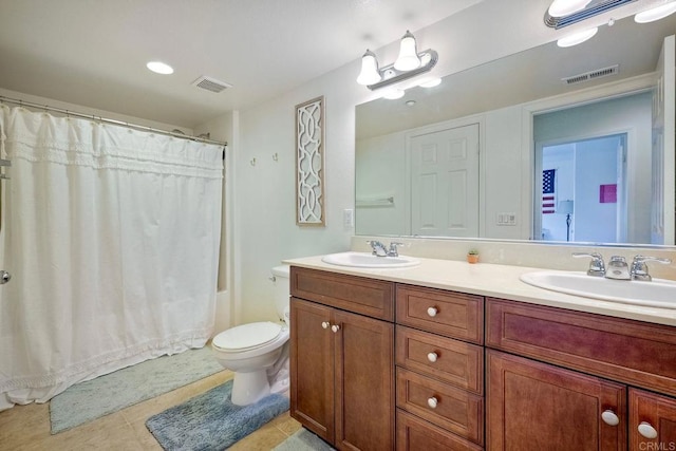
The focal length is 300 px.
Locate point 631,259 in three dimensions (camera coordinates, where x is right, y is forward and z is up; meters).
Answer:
(1.11, 1.13, -0.13)

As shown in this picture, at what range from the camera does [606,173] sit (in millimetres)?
1206

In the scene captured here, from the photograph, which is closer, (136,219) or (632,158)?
(632,158)

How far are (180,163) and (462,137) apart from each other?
2212mm

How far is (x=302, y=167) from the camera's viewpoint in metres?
2.23

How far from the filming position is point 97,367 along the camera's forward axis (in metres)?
2.14

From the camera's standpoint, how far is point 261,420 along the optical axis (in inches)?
65.3

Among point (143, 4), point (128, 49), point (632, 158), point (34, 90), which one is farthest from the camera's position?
point (34, 90)

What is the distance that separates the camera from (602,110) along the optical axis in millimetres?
1201

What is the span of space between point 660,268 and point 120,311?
309 centimetres

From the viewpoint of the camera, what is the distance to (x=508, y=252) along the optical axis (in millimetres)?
1397

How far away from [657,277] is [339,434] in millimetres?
1400

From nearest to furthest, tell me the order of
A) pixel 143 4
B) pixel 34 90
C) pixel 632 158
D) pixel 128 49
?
pixel 632 158 → pixel 143 4 → pixel 128 49 → pixel 34 90

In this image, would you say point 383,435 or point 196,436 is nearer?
point 383,435

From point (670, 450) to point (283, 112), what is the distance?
98.7 inches

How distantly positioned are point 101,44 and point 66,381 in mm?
2138

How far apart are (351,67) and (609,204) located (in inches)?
61.3

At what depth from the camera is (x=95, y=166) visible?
212cm

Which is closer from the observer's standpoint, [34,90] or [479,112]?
[479,112]

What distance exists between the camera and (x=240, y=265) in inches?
111

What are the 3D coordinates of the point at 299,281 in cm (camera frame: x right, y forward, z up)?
(-20, 153, -29)

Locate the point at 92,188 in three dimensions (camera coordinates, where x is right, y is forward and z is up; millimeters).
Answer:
(-1734, 2105, 261)

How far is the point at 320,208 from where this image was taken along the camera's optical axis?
6.97 feet
